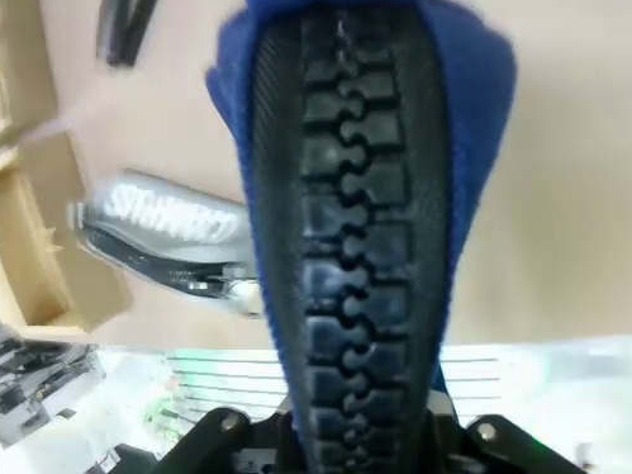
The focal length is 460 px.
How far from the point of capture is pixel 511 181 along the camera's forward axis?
320 millimetres

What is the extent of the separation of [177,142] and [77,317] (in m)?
0.242

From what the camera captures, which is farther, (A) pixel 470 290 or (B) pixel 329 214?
(A) pixel 470 290

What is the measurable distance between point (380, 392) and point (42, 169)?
1.740 feet

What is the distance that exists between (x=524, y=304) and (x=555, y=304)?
0.085 ft

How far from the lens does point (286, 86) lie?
0.058 meters

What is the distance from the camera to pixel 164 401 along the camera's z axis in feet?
2.602

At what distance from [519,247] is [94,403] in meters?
0.753

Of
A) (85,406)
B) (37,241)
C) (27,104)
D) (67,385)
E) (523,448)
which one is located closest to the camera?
(523,448)

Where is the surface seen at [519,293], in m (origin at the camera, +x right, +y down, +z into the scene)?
(0.165, 0.046, 0.343)

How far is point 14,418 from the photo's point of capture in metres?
1.784

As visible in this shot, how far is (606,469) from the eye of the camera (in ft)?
1.043

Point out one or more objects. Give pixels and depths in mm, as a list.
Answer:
- grey zip pouch (160, 233): 424 mm
- blue pouch (361, 176): 58 mm
- cardboard box (20, 241): 587 mm

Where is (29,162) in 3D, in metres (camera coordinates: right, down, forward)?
(-0.333, -0.087, 0.453)

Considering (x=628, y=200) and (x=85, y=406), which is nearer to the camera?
(x=628, y=200)

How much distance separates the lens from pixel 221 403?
2.536 ft

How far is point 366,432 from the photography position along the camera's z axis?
7.2 centimetres

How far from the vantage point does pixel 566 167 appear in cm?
29.8
